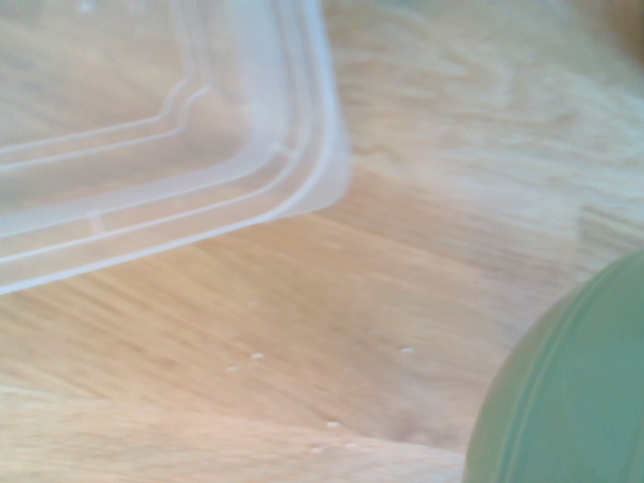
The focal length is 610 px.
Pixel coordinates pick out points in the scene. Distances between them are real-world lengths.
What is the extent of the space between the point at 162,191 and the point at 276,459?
0.087 meters

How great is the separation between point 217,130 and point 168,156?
17mm

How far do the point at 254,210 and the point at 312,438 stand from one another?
2.88 inches

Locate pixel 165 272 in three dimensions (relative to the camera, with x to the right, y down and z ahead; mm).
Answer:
(-47, 11, 181)

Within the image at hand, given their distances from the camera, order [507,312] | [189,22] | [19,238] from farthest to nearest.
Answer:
[507,312]
[189,22]
[19,238]

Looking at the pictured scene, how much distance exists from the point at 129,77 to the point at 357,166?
7.6cm

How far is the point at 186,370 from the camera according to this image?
0.180m

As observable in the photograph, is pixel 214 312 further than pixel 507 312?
No

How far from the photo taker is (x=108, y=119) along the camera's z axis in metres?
0.177

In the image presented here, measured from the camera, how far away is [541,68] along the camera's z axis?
234 millimetres

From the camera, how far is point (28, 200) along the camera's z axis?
0.547 ft

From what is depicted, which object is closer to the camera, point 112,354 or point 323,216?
point 112,354

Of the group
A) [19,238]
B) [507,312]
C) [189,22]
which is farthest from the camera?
[507,312]

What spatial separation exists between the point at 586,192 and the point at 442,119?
0.065 meters

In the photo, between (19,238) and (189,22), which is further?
(189,22)

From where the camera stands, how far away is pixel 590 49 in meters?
0.242

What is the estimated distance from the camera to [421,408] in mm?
203

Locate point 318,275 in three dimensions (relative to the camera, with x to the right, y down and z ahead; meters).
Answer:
(-0.002, 0.012, 0.196)

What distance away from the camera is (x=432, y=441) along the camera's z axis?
0.204 m

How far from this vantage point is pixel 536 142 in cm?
23.0

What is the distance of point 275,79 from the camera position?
0.196 metres

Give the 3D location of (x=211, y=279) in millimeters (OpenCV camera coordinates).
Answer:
(-34, 13, 185)

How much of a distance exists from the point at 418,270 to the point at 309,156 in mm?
53
